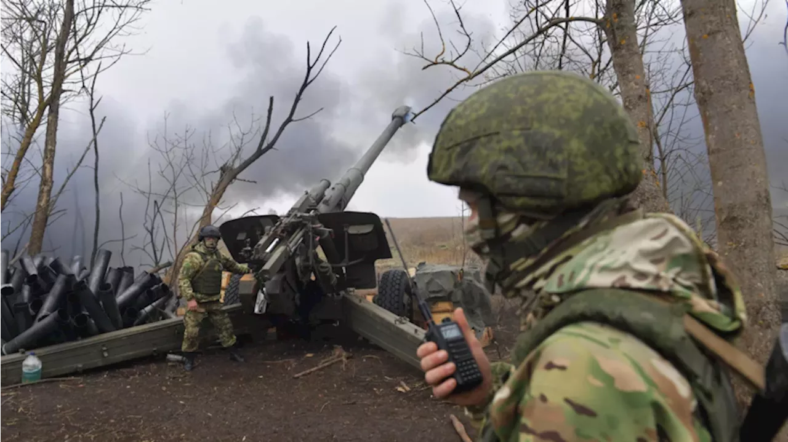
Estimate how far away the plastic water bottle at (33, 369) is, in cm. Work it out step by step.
Edges: (31, 352), (31, 382)
Real span ≈ 31.8 cm
Apparent span = 382 - 352 = 30 px
Focal length ≈ 650 px
Distance from the camera = focal length · real span / apparent span = 650 · 31.8 / 30 = 689.0 cm
